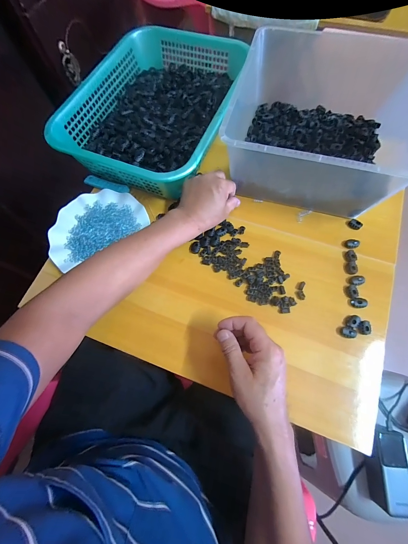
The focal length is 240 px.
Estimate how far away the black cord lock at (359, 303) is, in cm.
39.5
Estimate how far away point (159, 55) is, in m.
0.462
